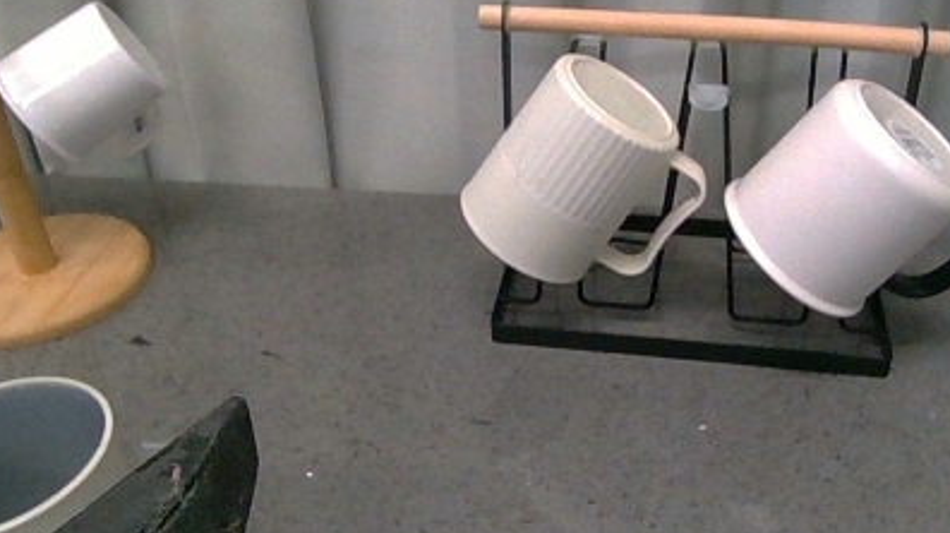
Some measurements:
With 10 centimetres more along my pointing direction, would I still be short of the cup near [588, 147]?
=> Yes.
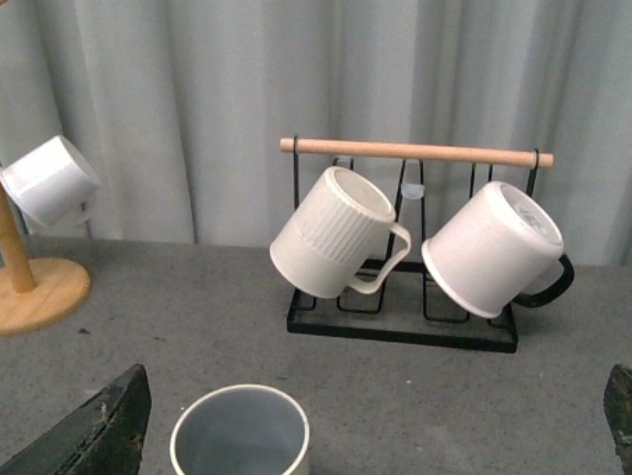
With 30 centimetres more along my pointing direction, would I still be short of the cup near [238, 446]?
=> No.
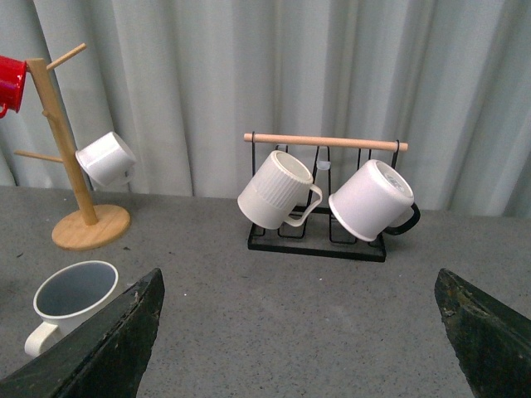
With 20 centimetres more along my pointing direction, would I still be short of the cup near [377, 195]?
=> Yes.
